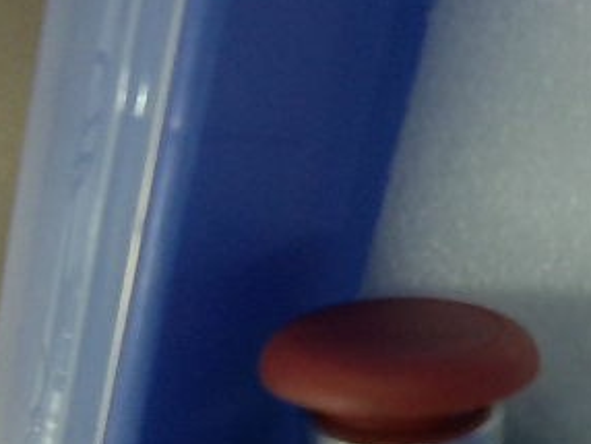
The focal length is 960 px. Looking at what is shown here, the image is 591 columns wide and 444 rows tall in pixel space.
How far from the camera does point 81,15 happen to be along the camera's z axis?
0.130 m

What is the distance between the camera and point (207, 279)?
0.425 feet

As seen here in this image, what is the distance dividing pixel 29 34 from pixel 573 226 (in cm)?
10.9

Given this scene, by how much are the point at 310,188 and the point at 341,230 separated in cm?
1.3

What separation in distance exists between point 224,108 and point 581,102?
0.059 metres

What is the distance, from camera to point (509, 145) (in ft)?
0.497

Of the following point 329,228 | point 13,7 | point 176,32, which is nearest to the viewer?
point 176,32

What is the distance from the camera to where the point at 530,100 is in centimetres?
15.0

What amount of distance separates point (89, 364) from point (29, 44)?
0.286 feet

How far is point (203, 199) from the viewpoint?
0.410 feet

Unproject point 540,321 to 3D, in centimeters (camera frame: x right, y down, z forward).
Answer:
(4.0, 1.6, 15.4)

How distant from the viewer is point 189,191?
12.3 cm

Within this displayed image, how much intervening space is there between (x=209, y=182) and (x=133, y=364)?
2.5 cm

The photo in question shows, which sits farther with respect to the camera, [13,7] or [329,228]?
[13,7]

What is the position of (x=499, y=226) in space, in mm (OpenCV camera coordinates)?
(33, 1, 153)

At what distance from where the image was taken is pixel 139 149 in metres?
0.122

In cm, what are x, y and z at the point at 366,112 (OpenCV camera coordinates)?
(1.1, -1.7, 15.0)

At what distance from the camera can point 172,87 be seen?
11.9 centimetres

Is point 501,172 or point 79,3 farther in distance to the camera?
point 501,172

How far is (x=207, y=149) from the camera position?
12.3 centimetres

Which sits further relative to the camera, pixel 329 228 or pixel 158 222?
pixel 329 228

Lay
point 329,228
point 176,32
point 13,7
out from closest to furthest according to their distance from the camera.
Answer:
point 176,32 → point 329,228 → point 13,7

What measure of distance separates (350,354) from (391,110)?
4.6 centimetres
